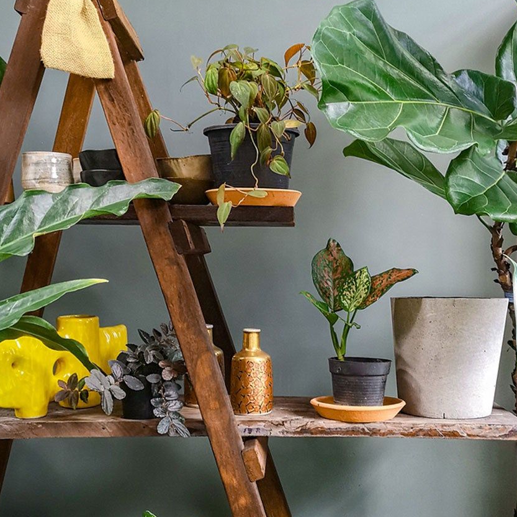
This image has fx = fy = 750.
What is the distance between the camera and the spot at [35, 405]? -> Somewhere near 984mm.
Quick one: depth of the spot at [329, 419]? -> Maybe 979mm.
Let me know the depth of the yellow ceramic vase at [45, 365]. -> About 999mm.
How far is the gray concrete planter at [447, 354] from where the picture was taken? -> I'd estimate 977mm.
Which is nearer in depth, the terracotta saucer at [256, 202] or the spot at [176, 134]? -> the terracotta saucer at [256, 202]
